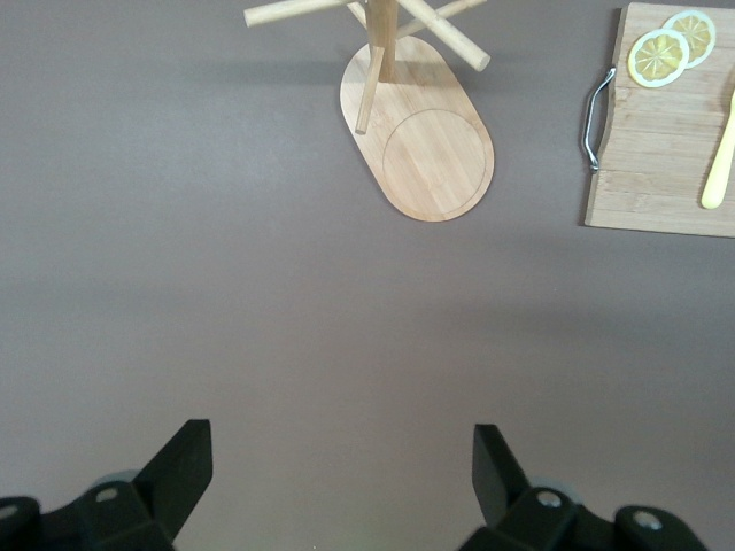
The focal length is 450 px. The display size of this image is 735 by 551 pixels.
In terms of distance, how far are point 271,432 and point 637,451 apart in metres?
0.494

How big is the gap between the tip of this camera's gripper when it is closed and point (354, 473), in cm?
49.3

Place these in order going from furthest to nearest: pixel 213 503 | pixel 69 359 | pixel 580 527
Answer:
pixel 213 503
pixel 69 359
pixel 580 527

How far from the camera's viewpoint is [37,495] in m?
0.636

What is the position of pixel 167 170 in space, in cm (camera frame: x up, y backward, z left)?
(13.3, -53.7, 24.7)

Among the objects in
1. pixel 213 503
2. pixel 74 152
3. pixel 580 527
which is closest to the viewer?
pixel 580 527

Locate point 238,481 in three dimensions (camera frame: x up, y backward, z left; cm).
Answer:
(-28.2, -62.1, 18.6)

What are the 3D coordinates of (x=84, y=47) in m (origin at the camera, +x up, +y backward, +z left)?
(0.270, -0.511, 0.332)

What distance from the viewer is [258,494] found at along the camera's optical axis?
0.624 m

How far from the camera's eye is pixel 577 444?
0.593 m

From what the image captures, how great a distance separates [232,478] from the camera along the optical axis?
620 mm

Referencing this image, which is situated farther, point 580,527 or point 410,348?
point 410,348

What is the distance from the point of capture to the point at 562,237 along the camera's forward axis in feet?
1.764

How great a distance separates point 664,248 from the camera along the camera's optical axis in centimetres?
53.6

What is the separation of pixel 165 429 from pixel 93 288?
0.213 metres

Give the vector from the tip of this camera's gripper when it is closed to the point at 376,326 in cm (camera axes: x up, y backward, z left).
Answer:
(0.3, -40.4, -1.7)

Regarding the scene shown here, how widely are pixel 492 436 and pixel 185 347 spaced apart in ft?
1.730

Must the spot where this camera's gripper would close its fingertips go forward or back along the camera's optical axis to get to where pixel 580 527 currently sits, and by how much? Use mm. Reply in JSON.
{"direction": "back", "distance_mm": 64}

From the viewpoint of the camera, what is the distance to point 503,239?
541 mm

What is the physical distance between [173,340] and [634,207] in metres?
0.591

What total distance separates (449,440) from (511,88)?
44.7 cm

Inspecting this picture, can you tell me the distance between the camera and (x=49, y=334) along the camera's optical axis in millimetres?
585

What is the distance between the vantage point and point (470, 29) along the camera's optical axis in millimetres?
496

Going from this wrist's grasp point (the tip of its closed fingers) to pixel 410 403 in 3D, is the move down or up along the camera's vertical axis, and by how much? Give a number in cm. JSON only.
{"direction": "down", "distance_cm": 10.1}

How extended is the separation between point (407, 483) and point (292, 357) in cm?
23.9

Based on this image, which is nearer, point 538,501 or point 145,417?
point 538,501

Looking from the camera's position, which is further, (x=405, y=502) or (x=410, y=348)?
(x=405, y=502)
